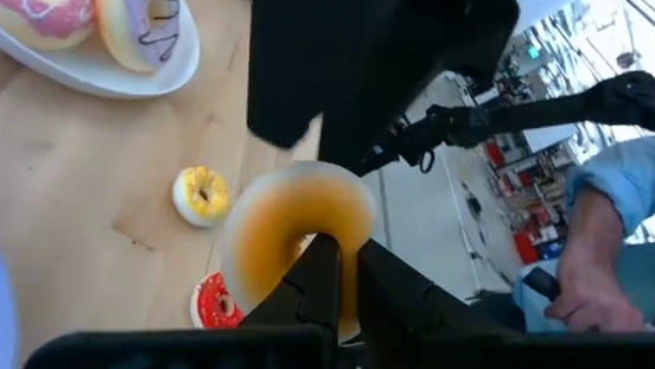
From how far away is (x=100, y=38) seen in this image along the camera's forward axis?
274mm

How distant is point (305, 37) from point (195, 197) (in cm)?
23.5

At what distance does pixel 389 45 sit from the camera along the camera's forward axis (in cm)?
13.2

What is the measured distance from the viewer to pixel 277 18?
78mm

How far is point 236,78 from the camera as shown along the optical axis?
0.43m

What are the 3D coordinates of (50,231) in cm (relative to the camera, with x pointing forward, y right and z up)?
(21.1, -15.7, -2.7)

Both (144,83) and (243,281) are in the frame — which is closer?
(243,281)

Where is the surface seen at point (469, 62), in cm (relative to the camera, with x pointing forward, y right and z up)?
(14.2, 5.2, 4.5)

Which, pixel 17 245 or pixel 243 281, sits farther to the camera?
pixel 17 245

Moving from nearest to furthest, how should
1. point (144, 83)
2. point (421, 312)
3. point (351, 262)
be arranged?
1. point (421, 312)
2. point (351, 262)
3. point (144, 83)

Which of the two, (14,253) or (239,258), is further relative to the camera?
(14,253)

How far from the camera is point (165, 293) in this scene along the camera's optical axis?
0.830 ft

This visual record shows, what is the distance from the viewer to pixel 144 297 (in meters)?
0.24

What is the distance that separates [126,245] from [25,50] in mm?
131

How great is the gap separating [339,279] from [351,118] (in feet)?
0.21

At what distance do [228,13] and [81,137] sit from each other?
0.29 metres

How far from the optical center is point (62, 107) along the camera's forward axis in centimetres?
24.7

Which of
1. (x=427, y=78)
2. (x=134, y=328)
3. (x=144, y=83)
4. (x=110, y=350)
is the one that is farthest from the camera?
(x=144, y=83)

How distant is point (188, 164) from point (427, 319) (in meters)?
0.29

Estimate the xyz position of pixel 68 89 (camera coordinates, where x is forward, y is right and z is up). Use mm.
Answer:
(256, -178, 65)

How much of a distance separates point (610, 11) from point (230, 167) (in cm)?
381.7

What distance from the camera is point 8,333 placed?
0.15 metres

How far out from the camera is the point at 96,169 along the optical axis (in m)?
0.25
